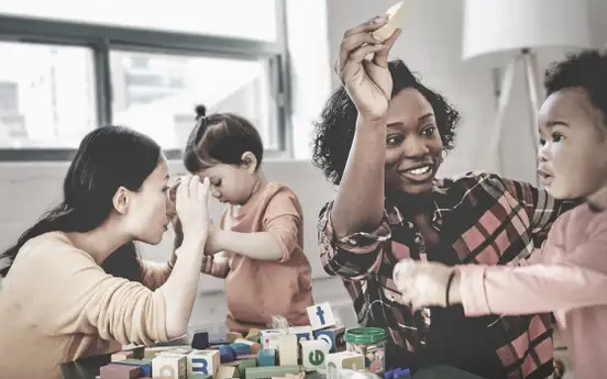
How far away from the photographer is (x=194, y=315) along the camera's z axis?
116 centimetres

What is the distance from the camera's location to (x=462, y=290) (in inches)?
38.2

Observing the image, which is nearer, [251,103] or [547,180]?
[547,180]

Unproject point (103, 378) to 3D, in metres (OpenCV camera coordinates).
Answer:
(-0.31, 0.29, 1.04)

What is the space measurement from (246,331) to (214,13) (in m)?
0.61

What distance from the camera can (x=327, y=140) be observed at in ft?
3.69

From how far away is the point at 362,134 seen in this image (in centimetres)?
104

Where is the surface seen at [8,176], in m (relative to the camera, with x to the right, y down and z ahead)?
(-0.48, -0.02, 1.11)

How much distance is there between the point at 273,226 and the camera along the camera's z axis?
48.6 inches

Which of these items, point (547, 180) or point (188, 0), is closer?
point (547, 180)

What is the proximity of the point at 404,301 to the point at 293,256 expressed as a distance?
0.85 feet

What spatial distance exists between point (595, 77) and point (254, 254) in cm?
63

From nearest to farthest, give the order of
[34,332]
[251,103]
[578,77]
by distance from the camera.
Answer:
[578,77] → [34,332] → [251,103]

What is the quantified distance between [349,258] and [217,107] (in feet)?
1.29

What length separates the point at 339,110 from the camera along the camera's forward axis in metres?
1.09

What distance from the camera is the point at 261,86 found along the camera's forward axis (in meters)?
1.30

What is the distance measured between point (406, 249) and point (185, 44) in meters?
0.59

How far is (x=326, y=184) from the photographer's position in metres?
1.12

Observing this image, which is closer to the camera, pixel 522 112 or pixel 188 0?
pixel 522 112

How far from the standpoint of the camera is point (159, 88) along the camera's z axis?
1252 millimetres

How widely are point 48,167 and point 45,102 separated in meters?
0.12

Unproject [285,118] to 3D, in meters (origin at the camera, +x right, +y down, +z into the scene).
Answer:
(-0.03, -0.13, 1.25)

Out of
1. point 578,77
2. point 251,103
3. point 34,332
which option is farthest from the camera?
point 251,103
